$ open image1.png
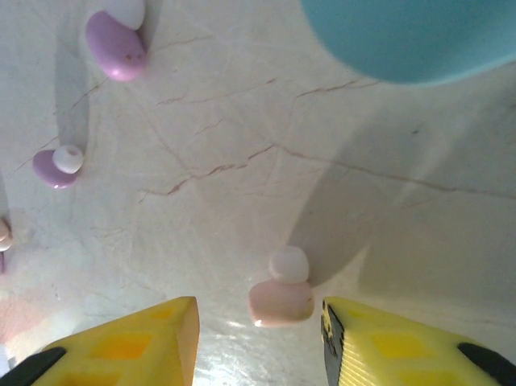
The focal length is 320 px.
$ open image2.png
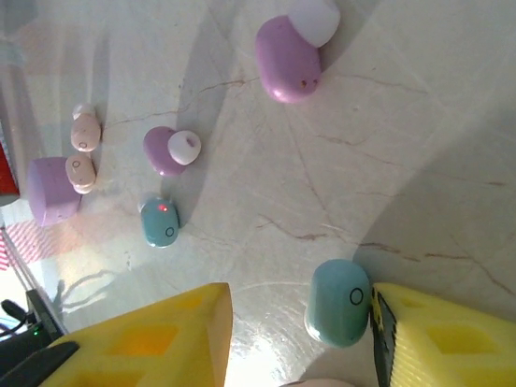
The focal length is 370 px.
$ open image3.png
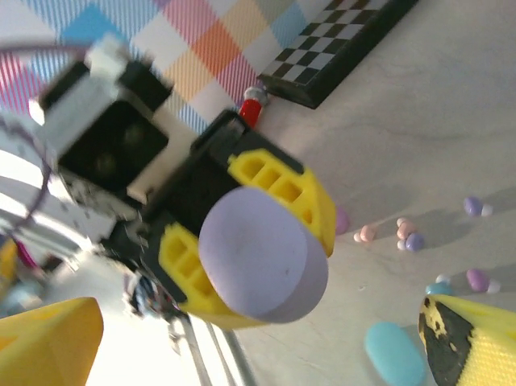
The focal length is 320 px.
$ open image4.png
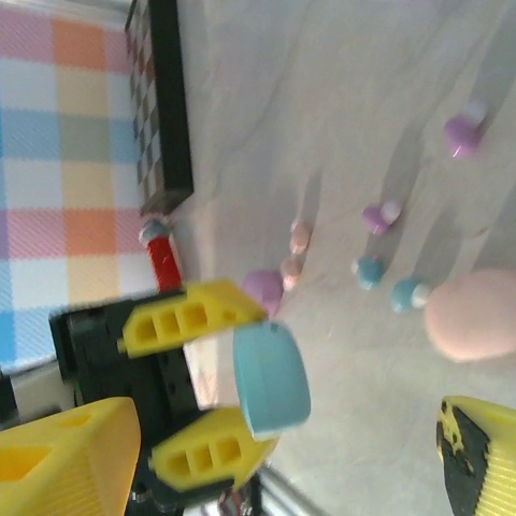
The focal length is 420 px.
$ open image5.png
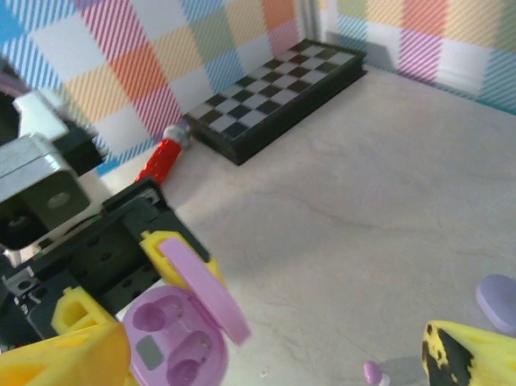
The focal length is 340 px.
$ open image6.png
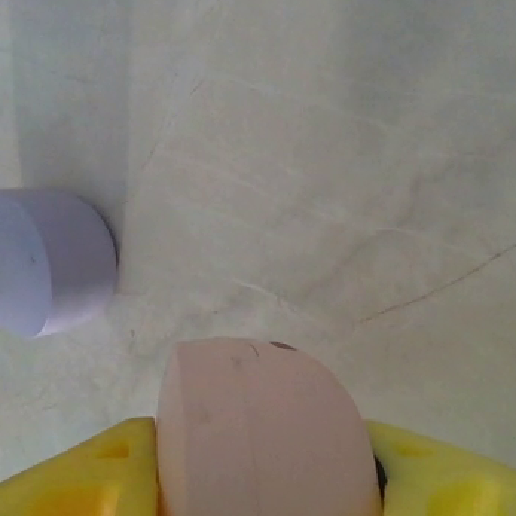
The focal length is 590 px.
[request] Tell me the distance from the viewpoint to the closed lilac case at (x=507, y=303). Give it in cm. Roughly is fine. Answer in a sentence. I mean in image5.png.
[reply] Relative to the camera, the closed lilac case at (x=507, y=303) sits at a depth of 33 centimetres.
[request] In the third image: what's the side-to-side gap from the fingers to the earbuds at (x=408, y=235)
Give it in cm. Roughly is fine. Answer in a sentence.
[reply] Seen from the wrist camera, the earbuds at (x=408, y=235) are offset from the fingertips by 17 centimetres to the right.
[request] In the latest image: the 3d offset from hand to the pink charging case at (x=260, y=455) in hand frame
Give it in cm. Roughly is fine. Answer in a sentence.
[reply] The end effector reaches the pink charging case at (x=260, y=455) with its fingertips after moving 0 centimetres to the left, 2 centimetres up and 2 centimetres back.
